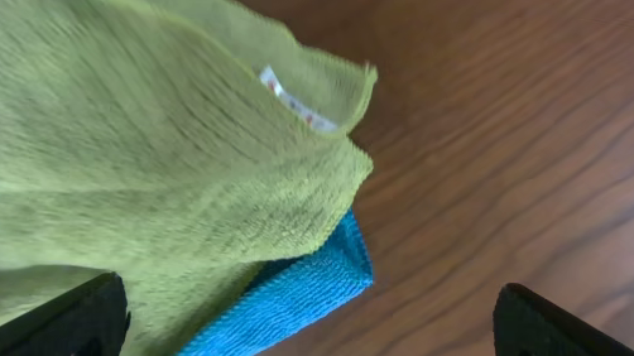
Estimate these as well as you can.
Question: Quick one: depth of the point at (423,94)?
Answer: approx. 19.5cm

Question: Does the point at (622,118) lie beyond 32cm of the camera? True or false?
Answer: false

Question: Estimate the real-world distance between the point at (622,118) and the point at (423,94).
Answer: approx. 9.8cm

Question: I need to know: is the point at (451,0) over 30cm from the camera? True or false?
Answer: false

